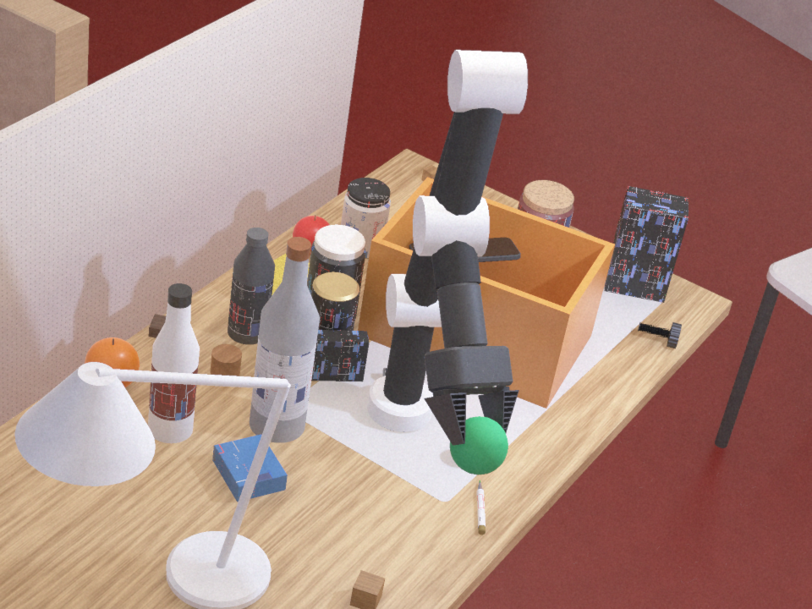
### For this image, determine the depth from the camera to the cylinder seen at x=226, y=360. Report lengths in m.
2.31

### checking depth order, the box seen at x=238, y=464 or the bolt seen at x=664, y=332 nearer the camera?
box

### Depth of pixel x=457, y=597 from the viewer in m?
2.06

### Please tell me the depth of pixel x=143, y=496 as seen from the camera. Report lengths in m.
2.12

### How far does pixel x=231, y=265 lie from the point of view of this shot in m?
2.82

